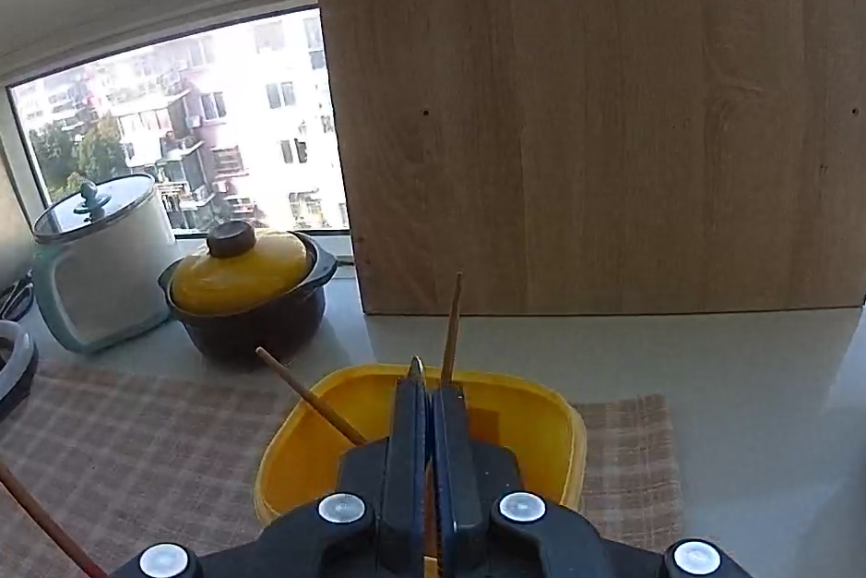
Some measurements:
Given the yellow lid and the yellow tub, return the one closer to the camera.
The yellow tub is nearer the lens.

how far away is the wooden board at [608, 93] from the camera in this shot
0.462 metres from the camera.

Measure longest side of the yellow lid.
Best guess, 0.144 metres.

